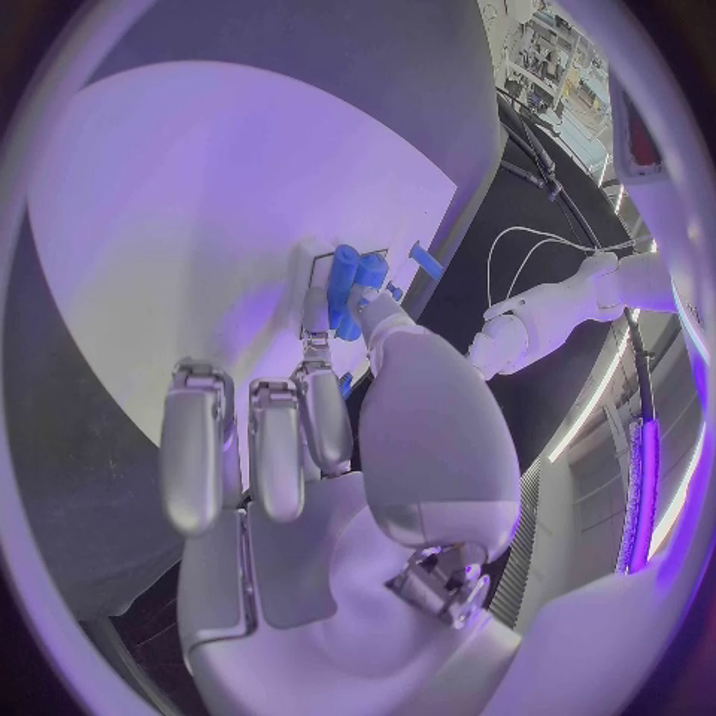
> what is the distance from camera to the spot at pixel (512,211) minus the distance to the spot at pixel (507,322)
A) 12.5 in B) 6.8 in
B)
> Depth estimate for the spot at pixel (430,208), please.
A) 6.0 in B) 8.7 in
B)
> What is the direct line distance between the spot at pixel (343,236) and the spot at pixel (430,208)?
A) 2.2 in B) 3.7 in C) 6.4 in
C)
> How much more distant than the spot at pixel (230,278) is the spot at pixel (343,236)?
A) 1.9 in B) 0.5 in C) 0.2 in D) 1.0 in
A)
